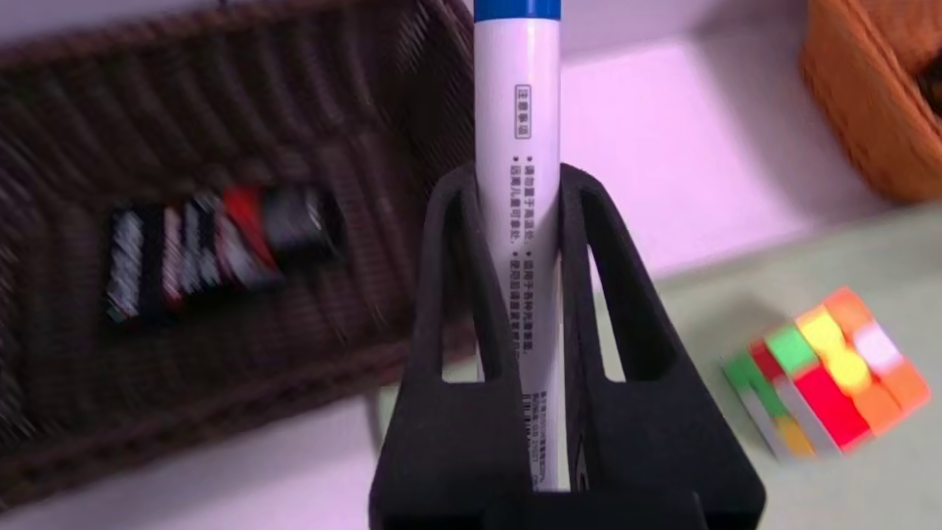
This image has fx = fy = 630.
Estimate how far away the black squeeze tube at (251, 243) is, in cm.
32.7
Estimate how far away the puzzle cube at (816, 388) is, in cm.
29.5
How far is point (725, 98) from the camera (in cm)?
42.6
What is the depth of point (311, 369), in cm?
24.0
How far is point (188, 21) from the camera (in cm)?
30.1
